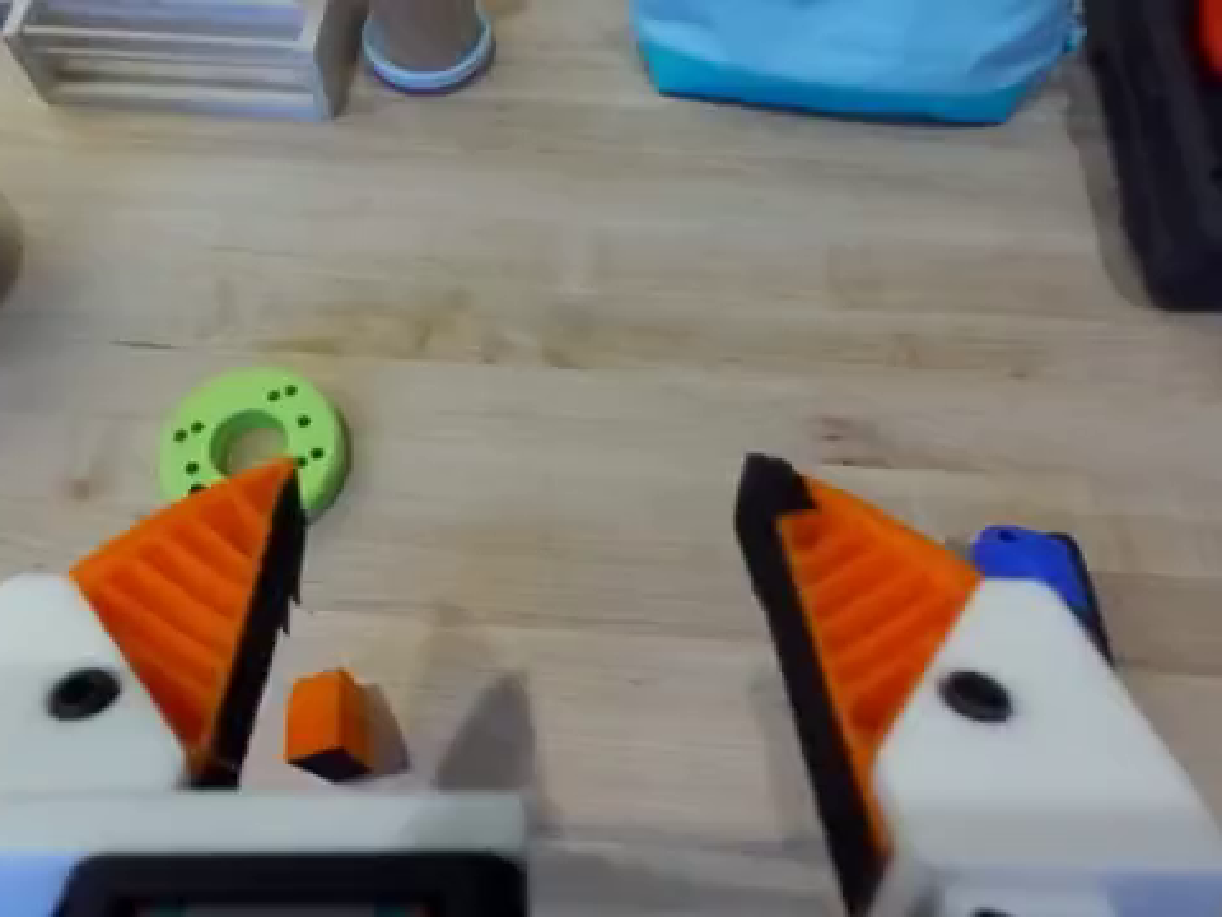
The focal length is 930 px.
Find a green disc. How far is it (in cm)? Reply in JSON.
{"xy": [255, 398], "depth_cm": 46.0}
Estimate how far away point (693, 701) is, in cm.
41.2
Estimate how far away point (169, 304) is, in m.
0.51
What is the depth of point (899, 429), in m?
0.46
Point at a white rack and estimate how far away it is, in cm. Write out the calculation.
Pixel: (199, 54)
Endpoints: (19, 59), (352, 59)
Size in pixels = 352 - 19 = 333 px
Physical size ≈ 19.4 cm
Depth = focal length × physical size / size in pixels = 930 × 19.4 / 333 = 54.2 cm
